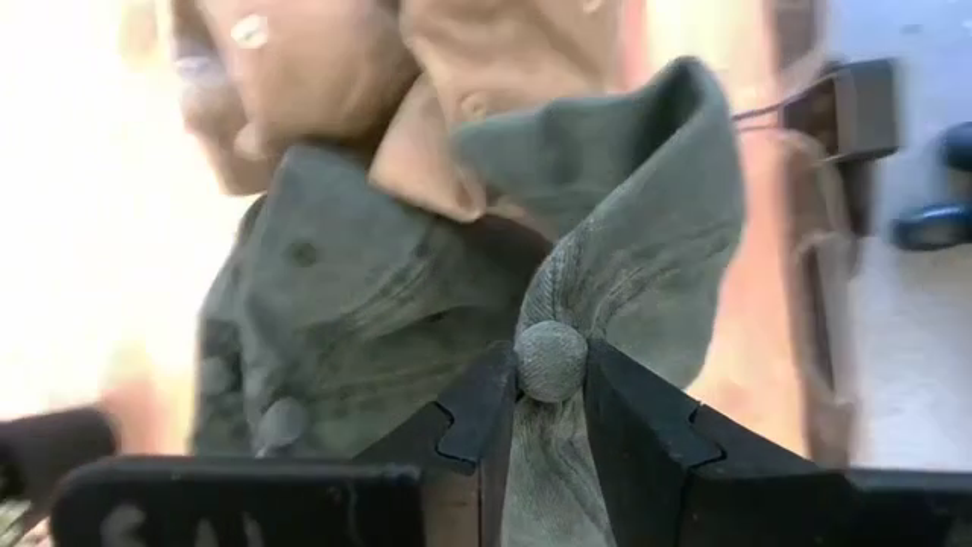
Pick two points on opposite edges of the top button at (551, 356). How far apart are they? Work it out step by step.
Real span ≈ 1.6 cm
Edge pixels: (551, 321), (551, 403)
Span in pixels = 403 - 321 = 82 px
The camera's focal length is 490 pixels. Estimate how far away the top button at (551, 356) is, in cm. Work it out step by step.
Depth = focal length * real span / span in pixels = 490 * 1.6 / 82 = 9.6 cm
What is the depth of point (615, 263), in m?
0.107
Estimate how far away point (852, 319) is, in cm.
28.8
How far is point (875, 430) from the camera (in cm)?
28.9
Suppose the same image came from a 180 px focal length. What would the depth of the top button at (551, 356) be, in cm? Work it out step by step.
Depth = focal length * real span / span in pixels = 180 * 1.6 / 82 = 3.5 cm
